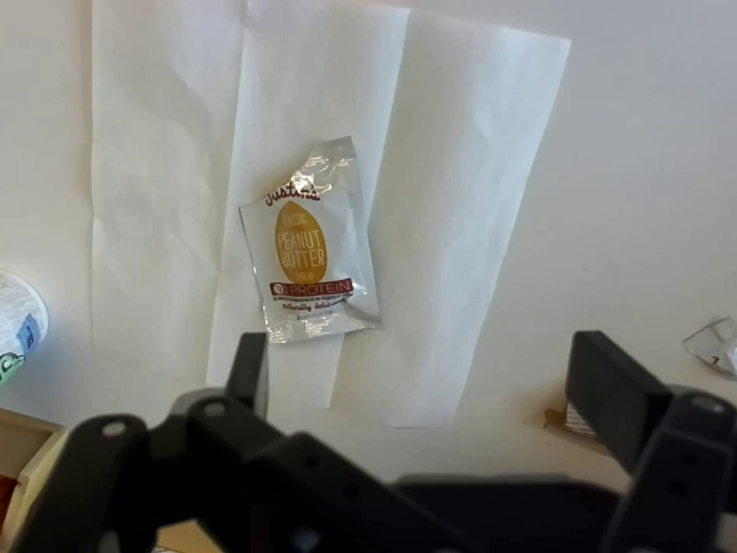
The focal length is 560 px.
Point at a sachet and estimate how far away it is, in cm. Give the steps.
Location: (313, 308)
Edges: (295, 170), (326, 336)
Size in pixels = √((326 - 295)² + (336 - 170)²) = 169 px
True size ≈ 9.9 cm
Distance = focal length × true size / size in pixels = 560 × 9.9 / 169 = 32.8 cm
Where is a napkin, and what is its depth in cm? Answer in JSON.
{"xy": [451, 193], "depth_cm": 30.1}
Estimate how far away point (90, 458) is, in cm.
9.9
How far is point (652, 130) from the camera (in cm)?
27.8
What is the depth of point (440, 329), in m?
0.332
